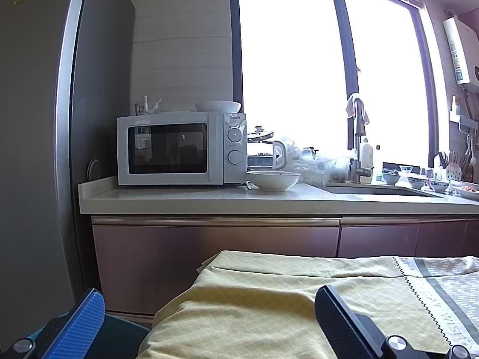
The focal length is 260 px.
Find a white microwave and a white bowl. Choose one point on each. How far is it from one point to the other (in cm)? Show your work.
White microwave: at (164, 148), depth ≈ 86.0 cm
White bowl: at (268, 180), depth ≈ 82.1 cm
Gap across the image ≈ 36.1 cm
Depth gap = 86.0 - 82.1 = 3.9 cm
Straight-line distance = √(gap across the image² + depth gap²) = √(36.1² + 3.9²) = 36.3 cm
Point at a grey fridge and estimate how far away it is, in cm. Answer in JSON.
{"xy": [24, 94], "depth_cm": 53.7}
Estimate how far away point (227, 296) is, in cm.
35.0
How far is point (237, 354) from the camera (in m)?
0.24
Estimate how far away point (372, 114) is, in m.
1.27
